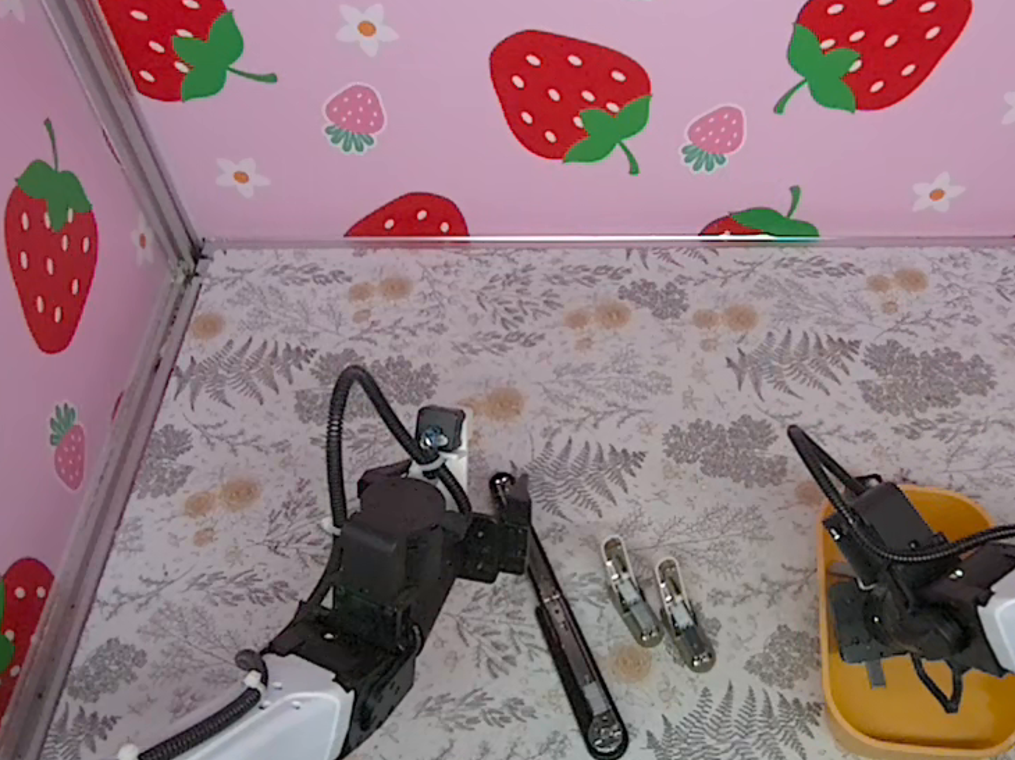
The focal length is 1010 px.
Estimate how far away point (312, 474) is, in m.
1.037
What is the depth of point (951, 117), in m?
1.141
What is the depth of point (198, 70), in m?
1.078
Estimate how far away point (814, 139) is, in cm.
116.6
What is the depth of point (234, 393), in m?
1.104
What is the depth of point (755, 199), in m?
1.216
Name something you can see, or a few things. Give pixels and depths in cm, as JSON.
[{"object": "black long stapler", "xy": [605, 737], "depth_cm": 85.1}]
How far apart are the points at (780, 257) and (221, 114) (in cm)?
66.3
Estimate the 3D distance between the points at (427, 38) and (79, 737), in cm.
73.6
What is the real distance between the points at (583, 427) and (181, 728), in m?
0.589
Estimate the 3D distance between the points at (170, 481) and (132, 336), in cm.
24.0
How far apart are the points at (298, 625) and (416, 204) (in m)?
0.675
